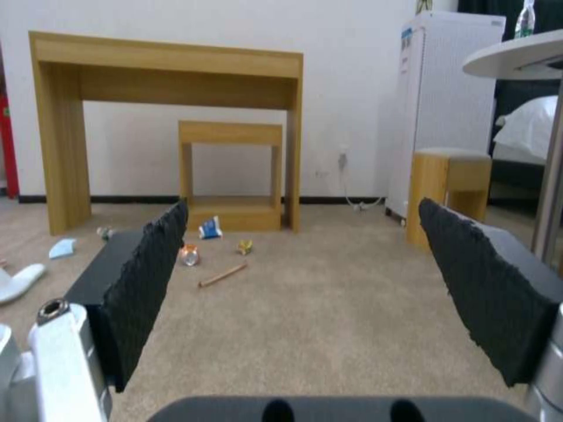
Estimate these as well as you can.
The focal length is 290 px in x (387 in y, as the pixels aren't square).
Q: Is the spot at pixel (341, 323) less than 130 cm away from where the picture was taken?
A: Yes
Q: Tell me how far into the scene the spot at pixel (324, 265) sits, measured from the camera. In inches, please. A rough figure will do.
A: Roughly 51 in from the viewpoint.
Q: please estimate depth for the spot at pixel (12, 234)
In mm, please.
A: Looks like 1480 mm.
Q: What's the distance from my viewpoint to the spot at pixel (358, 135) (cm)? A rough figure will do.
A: It's 232 cm away.
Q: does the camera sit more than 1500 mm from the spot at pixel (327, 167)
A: Yes
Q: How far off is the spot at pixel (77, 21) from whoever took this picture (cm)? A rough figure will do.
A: Around 193 cm.
